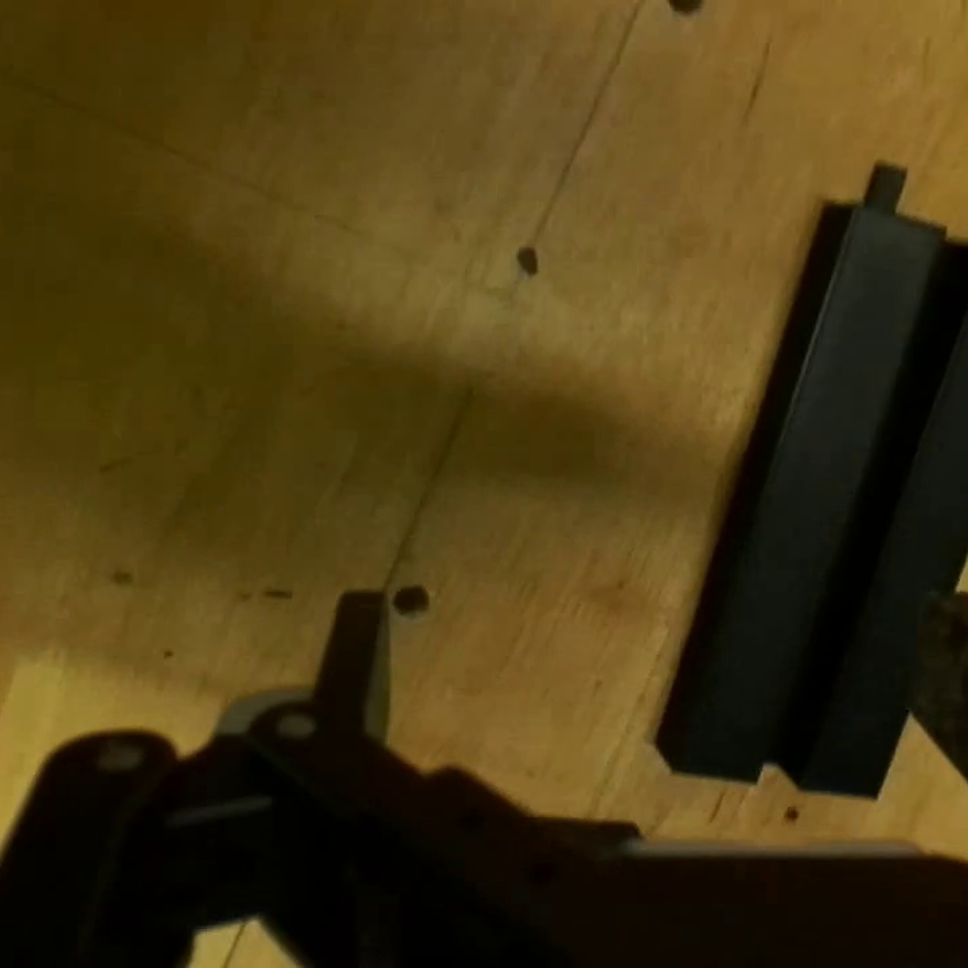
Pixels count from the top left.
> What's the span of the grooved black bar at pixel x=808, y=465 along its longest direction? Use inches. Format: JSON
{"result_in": 6.5}
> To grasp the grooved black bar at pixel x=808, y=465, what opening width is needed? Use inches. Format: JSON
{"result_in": 1.3}
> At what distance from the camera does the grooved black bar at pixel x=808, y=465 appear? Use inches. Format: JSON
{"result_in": 10.0}
